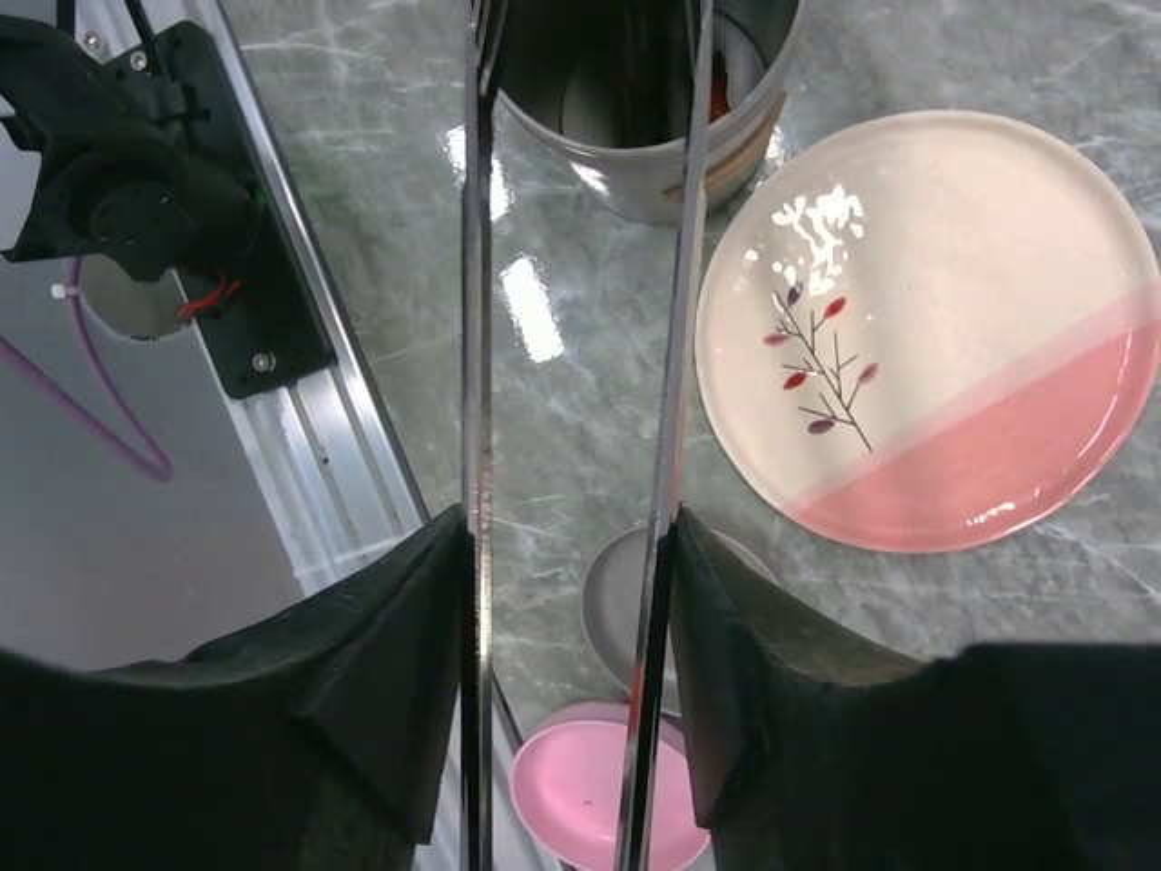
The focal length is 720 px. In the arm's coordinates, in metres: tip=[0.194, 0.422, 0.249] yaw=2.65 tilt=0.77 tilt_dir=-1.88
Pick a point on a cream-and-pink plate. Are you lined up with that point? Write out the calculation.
Cream-and-pink plate: at (929, 336)
Spot straight below the gripper: (666, 413)
Error right in the image ≈ 0.127 m
Error up in the image ≈ 0.040 m
Image right, in the arm's axes = (cos(yaw), sin(yaw)) = (cos(2.65), sin(2.65)) = (-0.882, 0.472)
Image up, in the arm's axes = (-sin(yaw), cos(yaw)) = (-0.472, -0.882)
Move = error right × image right + error up × image up = 0.127 × (-0.882, 0.472) + 0.040 × (-0.472, -0.882) = (-0.131, 0.025) m
Goal = tip + move = (0.194, 0.422) + (-0.131, 0.025) = (0.063, 0.447) m
Length of the move = √((-0.131)² + 0.025²) = 0.133 m
Lined up (within 0.02 m)? 0.133 ≥ 0.02, so no
